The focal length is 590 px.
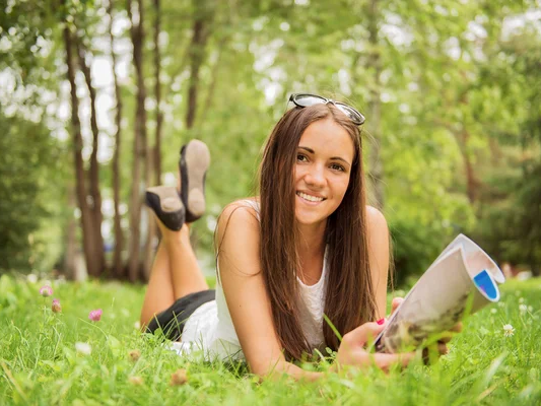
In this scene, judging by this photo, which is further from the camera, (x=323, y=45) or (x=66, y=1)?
(x=323, y=45)

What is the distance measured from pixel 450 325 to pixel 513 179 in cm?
1151

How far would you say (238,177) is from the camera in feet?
42.4

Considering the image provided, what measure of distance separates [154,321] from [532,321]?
2163 mm

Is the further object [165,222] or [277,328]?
[165,222]

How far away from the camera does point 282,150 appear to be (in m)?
2.49

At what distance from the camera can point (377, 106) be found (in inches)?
358

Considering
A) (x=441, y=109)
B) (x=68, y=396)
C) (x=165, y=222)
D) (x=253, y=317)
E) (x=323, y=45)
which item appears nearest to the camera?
(x=68, y=396)

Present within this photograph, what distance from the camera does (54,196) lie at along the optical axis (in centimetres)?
1481

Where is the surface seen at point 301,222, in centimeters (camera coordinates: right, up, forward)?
(13, -8, 252)

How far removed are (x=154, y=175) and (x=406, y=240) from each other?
4955 millimetres

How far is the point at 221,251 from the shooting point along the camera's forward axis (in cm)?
243

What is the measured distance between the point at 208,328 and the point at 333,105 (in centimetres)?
133

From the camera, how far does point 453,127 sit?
13.3 m

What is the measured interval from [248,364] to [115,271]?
866 cm

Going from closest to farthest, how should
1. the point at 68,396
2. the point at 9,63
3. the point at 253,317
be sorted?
the point at 68,396
the point at 253,317
the point at 9,63

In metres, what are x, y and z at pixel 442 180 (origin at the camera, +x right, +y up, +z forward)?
(3.72, 0.49, 12.76)

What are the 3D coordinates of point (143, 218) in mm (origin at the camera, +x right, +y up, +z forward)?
(-2944, -365, 13631)

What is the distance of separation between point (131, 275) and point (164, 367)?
340 inches

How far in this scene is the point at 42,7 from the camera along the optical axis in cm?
477

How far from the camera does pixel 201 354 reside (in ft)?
7.65

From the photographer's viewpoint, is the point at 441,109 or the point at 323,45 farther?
the point at 441,109

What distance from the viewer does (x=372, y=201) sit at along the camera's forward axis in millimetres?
3298
